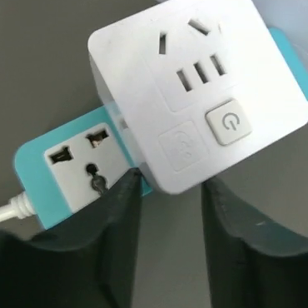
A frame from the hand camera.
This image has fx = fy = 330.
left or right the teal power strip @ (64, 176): Left
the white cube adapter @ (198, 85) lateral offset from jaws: Right by 0.009 m
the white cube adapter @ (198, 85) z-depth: 0.106 m
